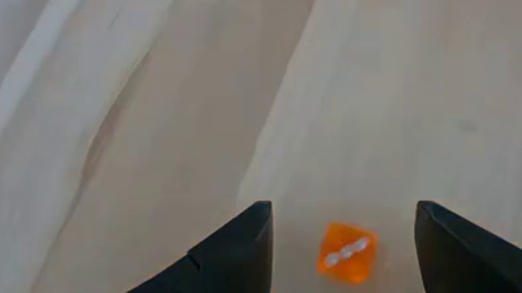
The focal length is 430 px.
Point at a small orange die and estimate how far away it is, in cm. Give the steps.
Position in the image: (347, 246)
Endpoints: (340, 280), (354, 225)
Span in the image = sqrt((354 - 340)**2 + (280 - 225)**2) = 57 px
Physical span ~ 1.5 cm
Depth = focal length * physical span / span in the image = 430 * 1.5 / 57 = 11.3 cm
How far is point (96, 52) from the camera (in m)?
0.145
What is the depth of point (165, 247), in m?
0.124
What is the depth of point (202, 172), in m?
0.130
